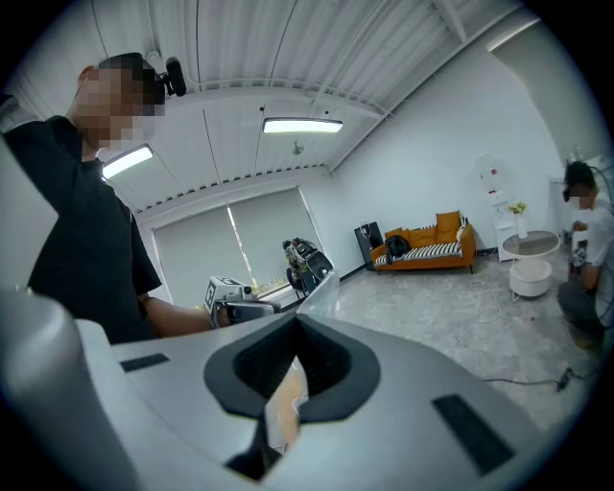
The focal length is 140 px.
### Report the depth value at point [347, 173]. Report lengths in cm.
322.8 centimetres.

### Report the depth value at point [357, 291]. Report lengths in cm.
251.1 centimetres.

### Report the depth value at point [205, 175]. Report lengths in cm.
215.2 centimetres.

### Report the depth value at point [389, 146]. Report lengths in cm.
212.9 centimetres.

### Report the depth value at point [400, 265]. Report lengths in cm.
213.3 centimetres.

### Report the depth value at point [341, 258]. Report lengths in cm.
348.0 centimetres.

